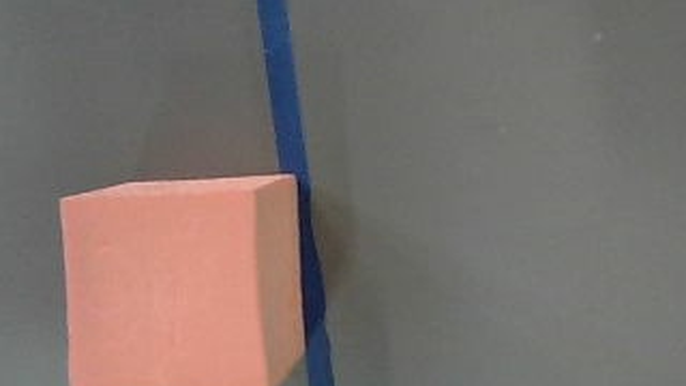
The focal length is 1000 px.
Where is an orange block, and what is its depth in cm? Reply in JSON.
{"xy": [183, 266], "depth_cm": 28.5}
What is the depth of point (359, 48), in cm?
33.8
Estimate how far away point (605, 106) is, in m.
0.337
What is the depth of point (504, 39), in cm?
33.5
